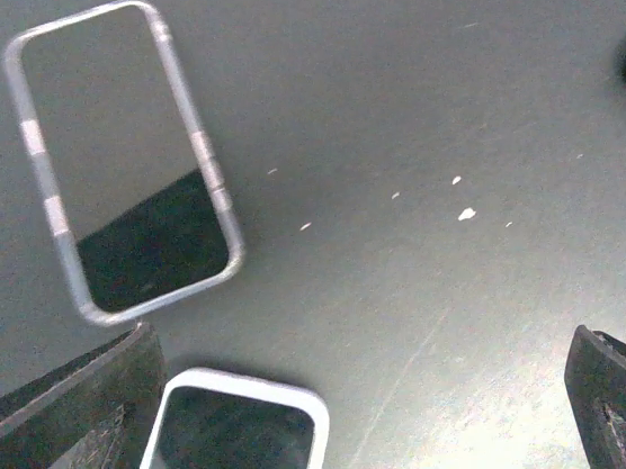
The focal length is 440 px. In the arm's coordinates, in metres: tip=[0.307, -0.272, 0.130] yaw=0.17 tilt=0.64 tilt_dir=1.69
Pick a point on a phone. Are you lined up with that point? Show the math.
Phone: pixel (143, 224)
Spot straight below the gripper: (356, 318)
Gap right in the picture ≈ -0.102 m
Gap up in the picture ≈ 0.043 m
Picture right, in the arm's axes = (cos(yaw), sin(yaw)) = (cos(0.17), sin(0.17)) = (0.986, 0.169)
Picture up, in the arm's axes = (-sin(yaw), cos(yaw)) = (-0.169, 0.986)
Move = gap right × picture right + gap up × picture up = -0.102 × (0.986, 0.169) + 0.043 × (-0.169, 0.986) = (-0.108, 0.025) m
New position = tip + move = (0.307, -0.272) + (-0.108, 0.025) = (0.199, -0.247) m
Length of the move = √((-0.108)² + 0.025²) = 0.111 m
Lined up (within 0.02 m)? 0.111 ≥ 0.02, so no
